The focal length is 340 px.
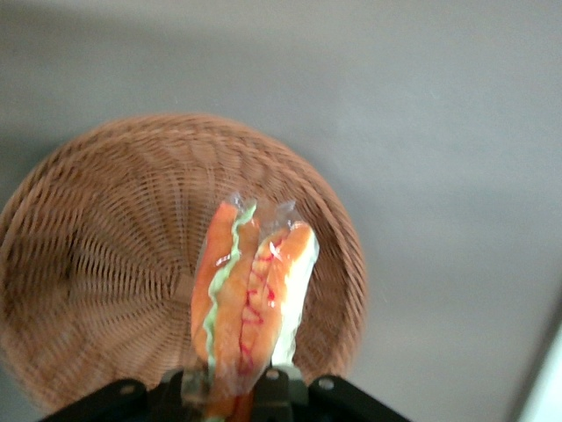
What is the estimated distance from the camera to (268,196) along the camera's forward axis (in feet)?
0.940

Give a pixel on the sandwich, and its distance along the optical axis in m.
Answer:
(250,291), 0.130 m

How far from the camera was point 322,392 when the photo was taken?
10.5cm

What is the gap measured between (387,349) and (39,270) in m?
0.323

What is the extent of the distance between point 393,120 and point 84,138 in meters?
0.243

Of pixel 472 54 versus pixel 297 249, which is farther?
pixel 472 54

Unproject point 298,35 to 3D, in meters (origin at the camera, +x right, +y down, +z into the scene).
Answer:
(0.012, -0.146, 0.276)

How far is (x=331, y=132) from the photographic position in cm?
29.4

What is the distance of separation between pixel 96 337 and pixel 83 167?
6.03 inches

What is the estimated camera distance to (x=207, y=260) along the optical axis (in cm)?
14.0

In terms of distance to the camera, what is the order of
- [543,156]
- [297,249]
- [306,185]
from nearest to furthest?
[297,249] → [306,185] → [543,156]

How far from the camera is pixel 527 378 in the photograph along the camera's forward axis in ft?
1.214

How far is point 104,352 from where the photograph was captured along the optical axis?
30.0 cm

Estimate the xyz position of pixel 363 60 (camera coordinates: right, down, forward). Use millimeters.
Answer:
(67, -130, 285)

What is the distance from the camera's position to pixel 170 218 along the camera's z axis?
0.281m

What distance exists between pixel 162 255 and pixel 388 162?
0.213 m

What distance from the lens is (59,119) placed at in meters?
0.271

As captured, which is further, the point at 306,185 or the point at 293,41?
the point at 293,41

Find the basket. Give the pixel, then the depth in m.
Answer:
[106,265], 0.283 m
